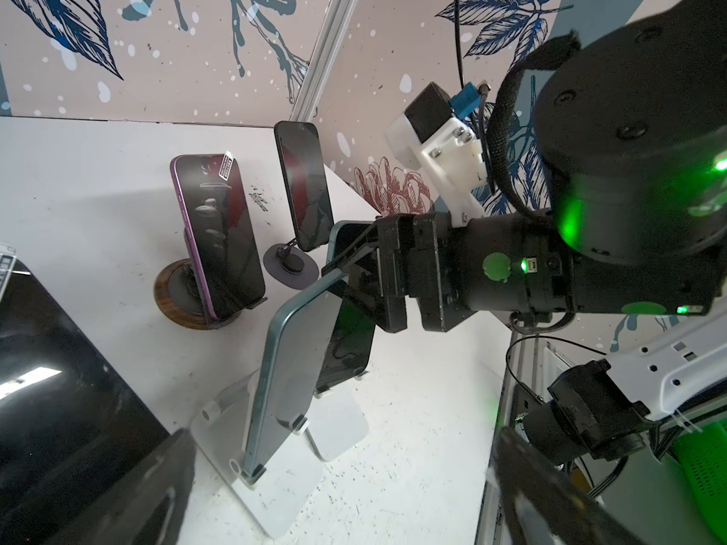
The depth at the white stand at (266,491) is 24 cm.
Between the spot at (438,70) and the spot at (220,443), the greater distance from the camera belongs to the spot at (438,70).
Looking at the spot at (565,69) and the spot at (445,458), what sits nearer the lens is the spot at (565,69).
In camera coordinates, the spot at (399,466) has a depth of 33 cm.
The distance from the camera to the spot at (654,404) is 33 cm.
In camera coordinates, the spot at (566,149) has a depth of 10 cm.
